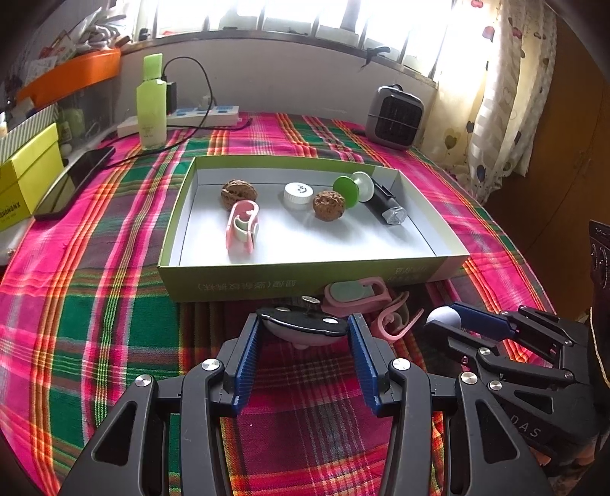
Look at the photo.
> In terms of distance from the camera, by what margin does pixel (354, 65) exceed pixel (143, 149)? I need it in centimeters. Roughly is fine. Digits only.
20
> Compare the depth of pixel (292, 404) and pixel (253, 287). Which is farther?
pixel (253, 287)
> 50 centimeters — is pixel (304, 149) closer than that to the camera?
yes
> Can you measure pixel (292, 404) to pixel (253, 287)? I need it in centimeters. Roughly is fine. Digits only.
7
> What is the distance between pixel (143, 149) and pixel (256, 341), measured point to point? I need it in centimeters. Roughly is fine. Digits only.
36
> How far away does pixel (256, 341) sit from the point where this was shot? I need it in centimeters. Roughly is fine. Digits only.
10
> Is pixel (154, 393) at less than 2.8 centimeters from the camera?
no
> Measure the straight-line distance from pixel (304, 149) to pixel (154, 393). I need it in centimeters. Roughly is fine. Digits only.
34
